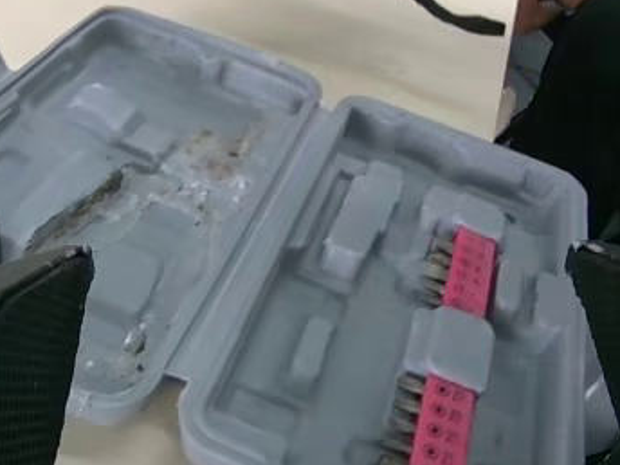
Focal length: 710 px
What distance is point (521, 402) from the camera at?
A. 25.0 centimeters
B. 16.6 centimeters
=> A.
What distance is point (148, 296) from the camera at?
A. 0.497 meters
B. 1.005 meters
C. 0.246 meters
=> C.
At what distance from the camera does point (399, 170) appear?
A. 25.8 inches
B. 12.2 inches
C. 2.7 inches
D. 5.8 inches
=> B.
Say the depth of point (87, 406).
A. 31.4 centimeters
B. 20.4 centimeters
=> B.
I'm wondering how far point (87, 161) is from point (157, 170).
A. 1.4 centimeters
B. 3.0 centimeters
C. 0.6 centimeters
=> B.
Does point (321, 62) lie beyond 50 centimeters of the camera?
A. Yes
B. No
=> B.
